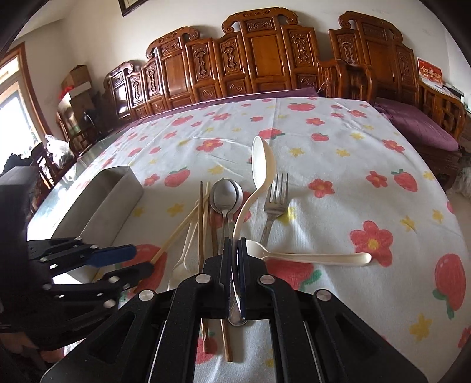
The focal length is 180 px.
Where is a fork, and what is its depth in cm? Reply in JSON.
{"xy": [277, 204], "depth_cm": 21.2}
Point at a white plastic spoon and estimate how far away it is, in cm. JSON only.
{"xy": [255, 249], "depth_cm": 15.9}
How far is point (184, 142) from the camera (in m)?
0.41
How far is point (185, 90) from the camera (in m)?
1.18
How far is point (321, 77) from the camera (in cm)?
82.2
